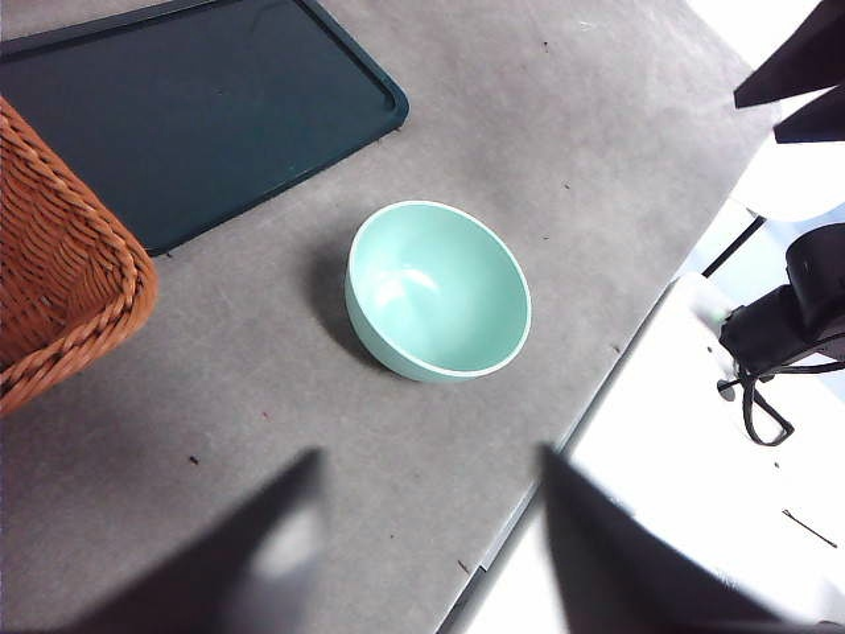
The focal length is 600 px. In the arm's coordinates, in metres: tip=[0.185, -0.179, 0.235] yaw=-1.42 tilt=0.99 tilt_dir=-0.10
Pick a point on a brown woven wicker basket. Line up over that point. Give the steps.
Brown woven wicker basket: at (77, 278)
Spot straight below the gripper: (275, 611)
Offset right in the image ≈ -0.119 m
Offset up in the image ≈ 0.132 m
Image right, in the arm's axes = (cos(yaw), sin(yaw)) = (cos(-1.42), sin(-1.42)) = (0.150, -0.989)
Image up, in the arm's axes = (-sin(yaw), cos(yaw)) = (0.989, 0.150)
Move = offset right × image right + offset up × image up = -0.119 × (0.150, -0.989) + 0.132 × (0.989, 0.150) = (0.113, 0.137) m
Target = tip + move = (0.185, -0.179) + (0.113, 0.137) = (0.298, -0.042) m
Length of the move = √(0.113² + 0.137²) = 0.178 m
Lined up before moving (within 0.02 m)? 0.178 ≥ 0.02, so no
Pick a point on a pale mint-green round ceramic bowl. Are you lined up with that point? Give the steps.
Pale mint-green round ceramic bowl: at (439, 300)
Spot straight below the gripper: (275, 611)
Offset right in the image ≈ 0.080 m
Offset up in the image ≈ 0.194 m
Image right, in the arm's axes = (cos(yaw), sin(yaw)) = (cos(-1.42), sin(-1.42)) = (0.150, -0.989)
Image up, in the arm's axes = (-sin(yaw), cos(yaw)) = (0.989, 0.150)
Move = offset right × image right + offset up × image up = 0.080 × (0.150, -0.989) + 0.194 × (0.989, 0.150) = (0.204, -0.050) m
Target = tip + move = (0.185, -0.179) + (0.204, -0.050) = (0.389, -0.229) m
Length of the move = √(0.204² + (-0.050)²) = 0.210 m
Lined up (within 0.02 m)? 0.210 ≥ 0.02, so no
